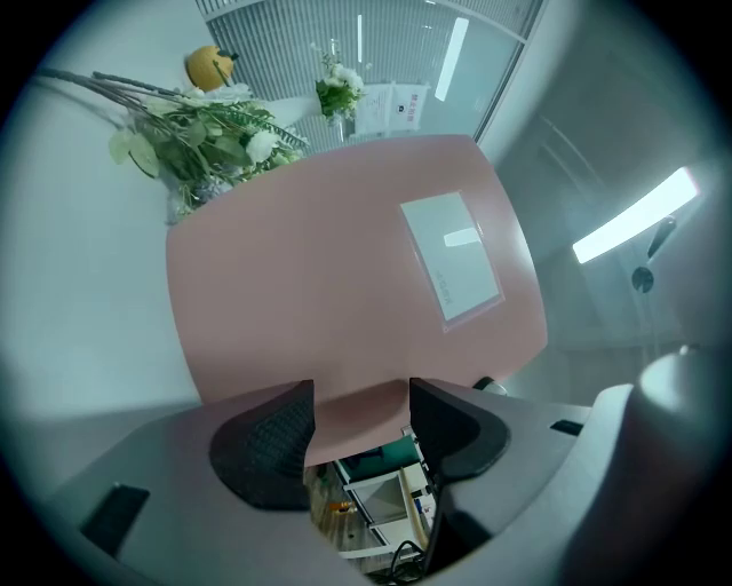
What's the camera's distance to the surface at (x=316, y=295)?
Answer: 0.096 m.
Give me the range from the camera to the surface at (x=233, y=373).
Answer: 0.091 m.
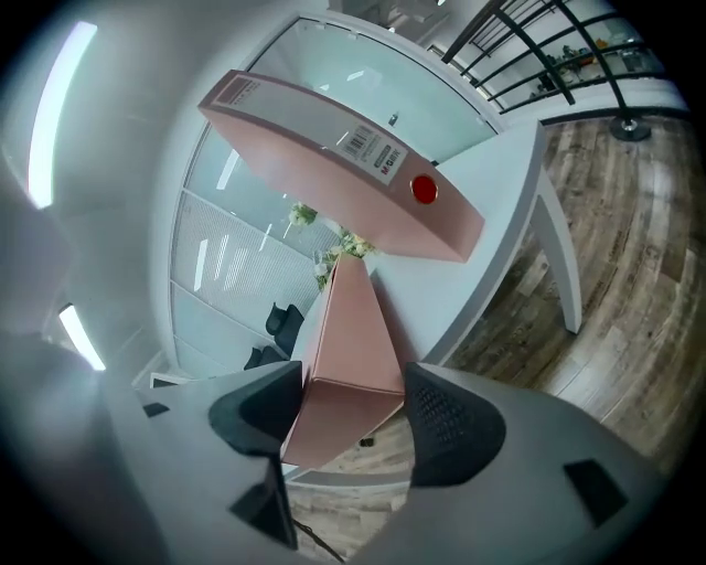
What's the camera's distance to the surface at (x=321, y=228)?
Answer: 1.315 m.
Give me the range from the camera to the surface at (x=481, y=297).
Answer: 0.133 m.
